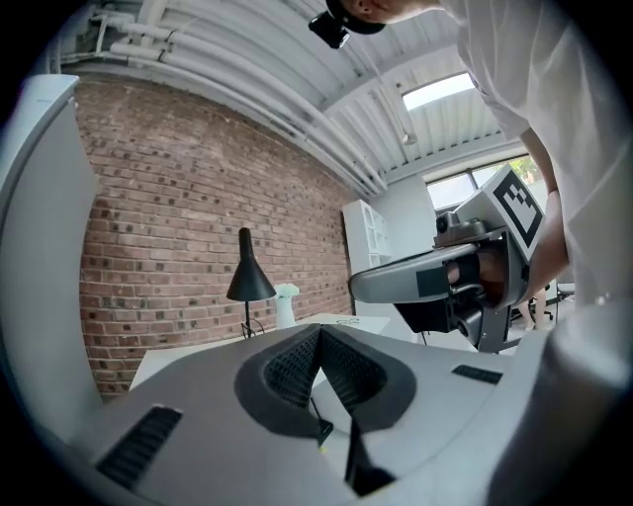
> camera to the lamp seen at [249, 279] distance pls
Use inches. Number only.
15.0
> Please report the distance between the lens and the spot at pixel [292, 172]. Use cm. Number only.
139.3
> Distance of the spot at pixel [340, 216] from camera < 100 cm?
no
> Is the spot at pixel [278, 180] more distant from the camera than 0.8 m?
yes
